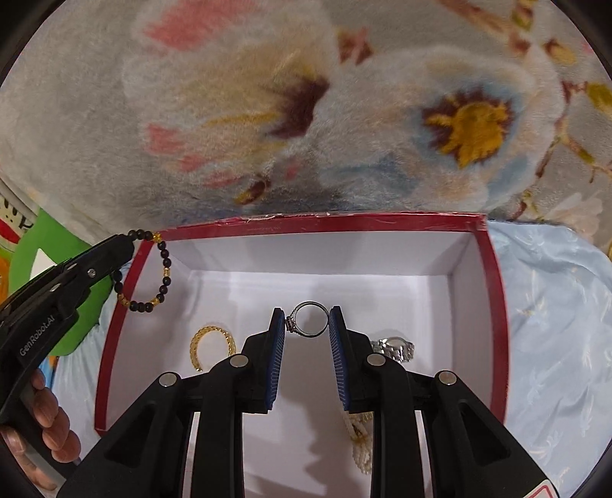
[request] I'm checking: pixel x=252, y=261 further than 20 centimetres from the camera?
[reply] yep
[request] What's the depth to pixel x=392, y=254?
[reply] 18.3 centimetres
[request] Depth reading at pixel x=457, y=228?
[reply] 13.9 centimetres
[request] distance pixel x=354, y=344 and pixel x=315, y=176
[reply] 15.0 centimetres
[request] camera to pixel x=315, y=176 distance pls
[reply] 19.7 centimetres
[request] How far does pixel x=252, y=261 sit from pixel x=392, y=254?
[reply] 13.7 centimetres
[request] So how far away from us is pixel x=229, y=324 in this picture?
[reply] 24.3 centimetres
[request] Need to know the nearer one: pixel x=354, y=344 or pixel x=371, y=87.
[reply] pixel x=354, y=344
